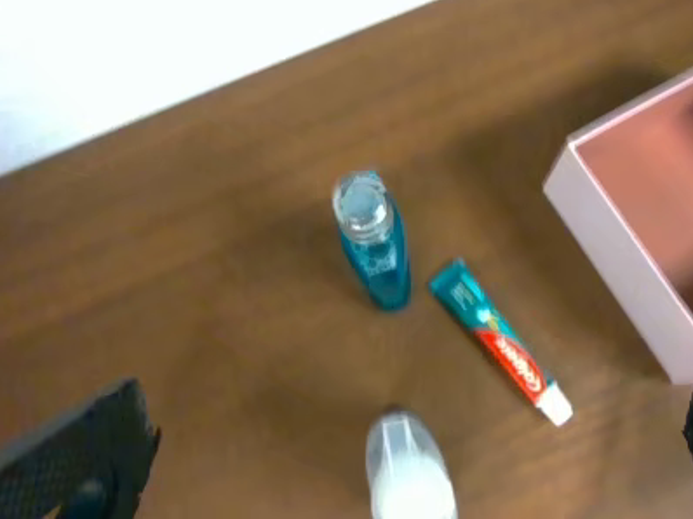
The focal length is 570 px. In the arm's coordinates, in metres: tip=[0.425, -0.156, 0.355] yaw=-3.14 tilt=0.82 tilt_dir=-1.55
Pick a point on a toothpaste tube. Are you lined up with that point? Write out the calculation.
Toothpaste tube: at (453, 284)
Going straight down, the gripper lands at: (430, 418)
Offset right in the picture ≈ 0.017 m
Offset up in the picture ≈ 0.103 m
Picture right, in the arm's axes = (cos(yaw), sin(yaw)) = (cos(-3.14), sin(-3.14)) = (-1.000, -0.002)
Picture up, in the arm's axes = (-sin(yaw), cos(yaw)) = (0.002, -1.000)
Move = offset right * picture right + offset up * picture up = 0.017 * (-1.000, -0.002) + 0.103 * (0.002, -1.000) = (-0.017, -0.103) m
New position = tip + move = (0.425, -0.156) + (-0.017, -0.103) = (0.408, -0.259) m
Length of the move = sqrt((-0.017)^2 + (-0.103)^2) = 0.104 m
Lined up (within 0.02 m)? 0.104 >= 0.02, so no
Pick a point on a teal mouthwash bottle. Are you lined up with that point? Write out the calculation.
Teal mouthwash bottle: at (373, 232)
Going straight down, the gripper lands at: (430, 418)
Offset right in the picture ≈ -0.032 m
Offset up in the picture ≈ 0.096 m
Picture right, in the arm's axes = (cos(yaw), sin(yaw)) = (cos(-3.14), sin(-3.14)) = (-1.000, -0.002)
Picture up, in the arm's axes = (-sin(yaw), cos(yaw)) = (0.002, -1.000)
Move = offset right * picture right + offset up * picture up = -0.032 * (-1.000, -0.002) + 0.096 * (0.002, -1.000) = (0.032, -0.096) m
New position = tip + move = (0.425, -0.156) + (0.032, -0.096) = (0.457, -0.252) m
Length of the move = sqrt(0.032^2 + (-0.096)^2) = 0.101 m
Lined up (within 0.02 m)? 0.101 >= 0.02, so no
